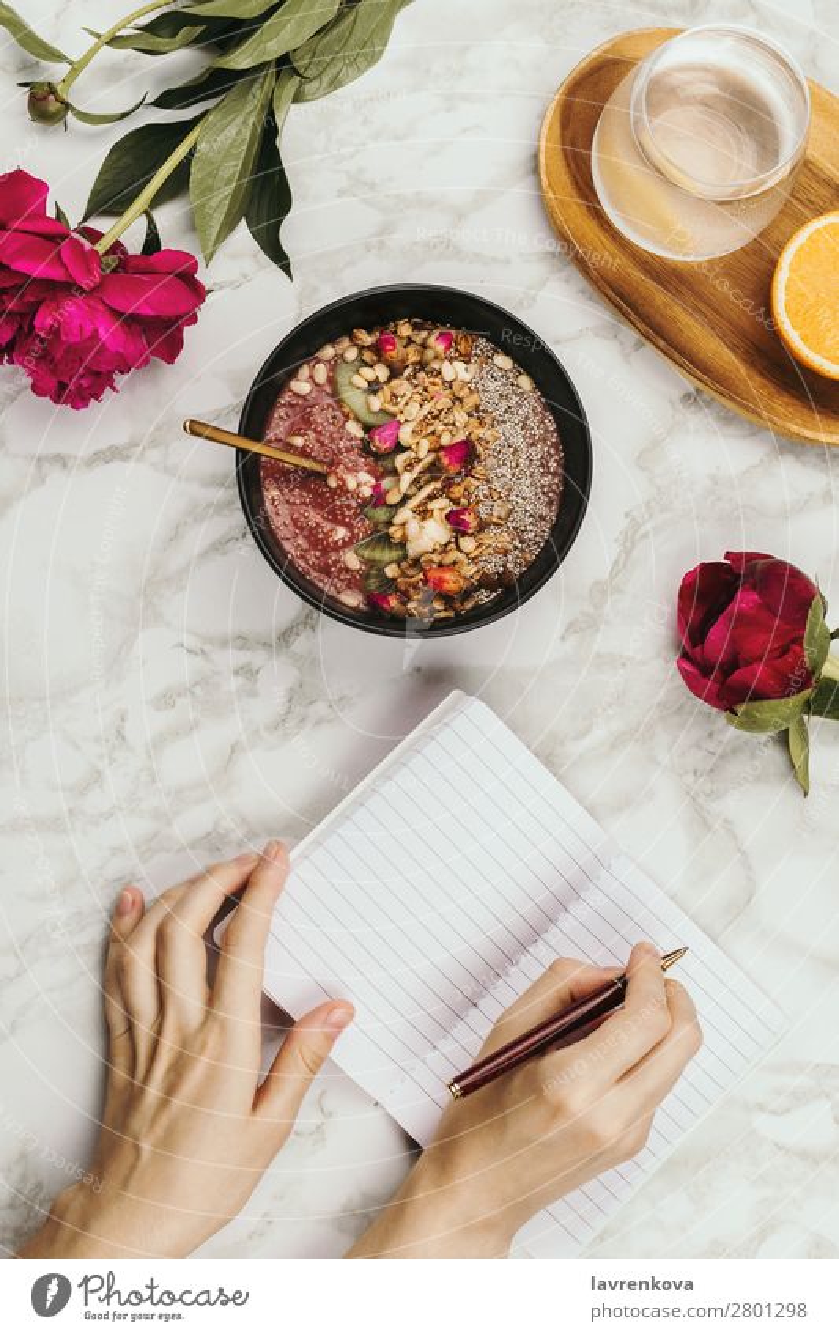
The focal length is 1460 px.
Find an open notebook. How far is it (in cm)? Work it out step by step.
Position in the image: (484, 933)
Edges: (337, 811), (696, 1118)
Size in pixels = √((696 − 337)² + (1118 − 811)²) = 472 px
Actual size ≈ 24.4 cm
Depth = focal length × actual size / size in pixels = 1460 × 24.4 / 472 = 75.5 cm
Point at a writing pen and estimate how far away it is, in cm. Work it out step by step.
Position in the image: (550, 1031)
Edges: (452, 1091), (685, 949)
Size in pixels = √((685 − 452)² + (1091 − 949)²) = 273 px
Actual size ≈ 13.4 cm
Depth = focal length × actual size / size in pixels = 1460 × 13.4 / 273 = 71.7 cm
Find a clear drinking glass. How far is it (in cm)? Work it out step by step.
Position in the image: (701, 142)
Edges: (636, 244), (767, 40)
Size in pixels = √((767 − 636)² + (244 − 40)²) = 242 px
Actual size ≈ 12.2 cm
Depth = focal length × actual size / size in pixels = 1460 × 12.2 / 242 = 73.6 cm
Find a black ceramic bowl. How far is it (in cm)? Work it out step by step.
Position in the image: (454, 318)
Edges: (284, 340), (573, 538)
Size in pixels = √((573 − 284)² + (538 − 340)²) = 350 px
Actual size ≈ 17.3 cm
Depth = focal length × actual size / size in pixels = 1460 × 17.3 / 350 = 72.2 cm
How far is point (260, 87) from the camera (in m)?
0.723
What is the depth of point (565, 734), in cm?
77.3
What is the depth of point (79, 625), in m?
0.766
